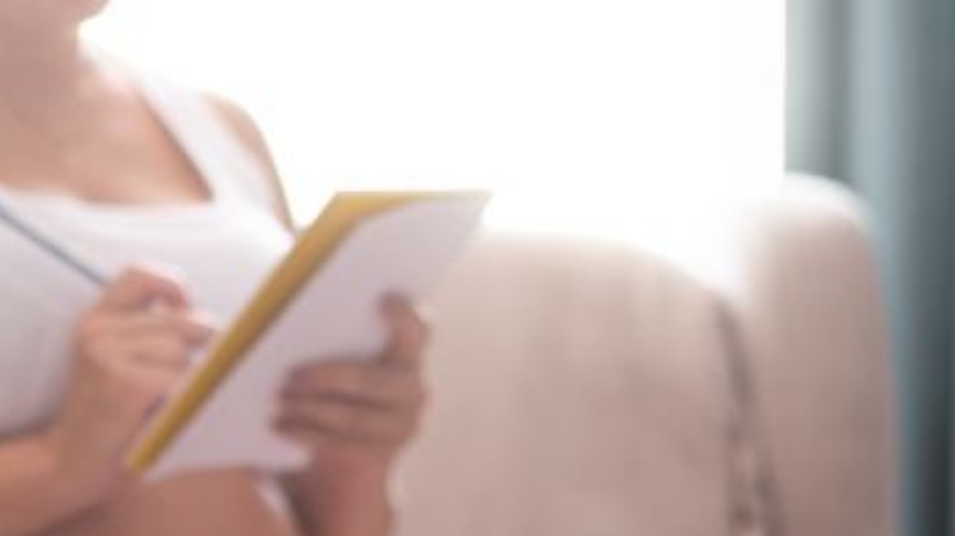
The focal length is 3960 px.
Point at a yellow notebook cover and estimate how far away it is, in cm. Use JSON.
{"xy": [305, 324], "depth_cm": 199.6}
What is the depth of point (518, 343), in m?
2.982
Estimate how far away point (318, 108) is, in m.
3.396
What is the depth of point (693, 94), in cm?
344.9
